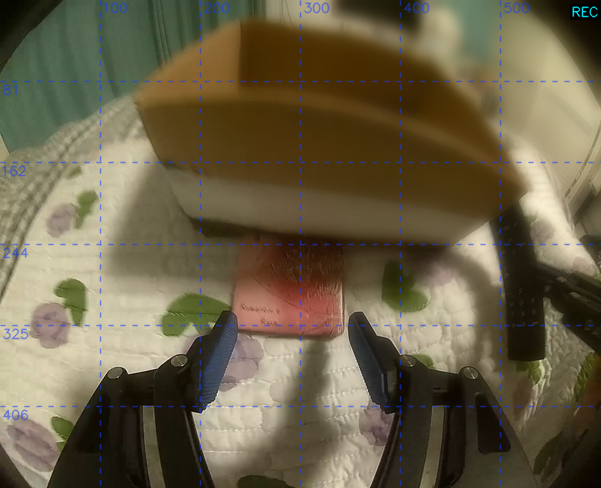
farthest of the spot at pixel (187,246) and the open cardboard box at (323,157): spot at pixel (187,246)
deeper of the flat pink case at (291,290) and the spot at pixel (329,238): spot at pixel (329,238)
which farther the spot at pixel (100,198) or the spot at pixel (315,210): spot at pixel (100,198)
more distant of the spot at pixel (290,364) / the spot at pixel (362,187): spot at pixel (290,364)
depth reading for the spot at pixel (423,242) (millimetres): 150
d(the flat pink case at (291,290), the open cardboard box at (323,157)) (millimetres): 81
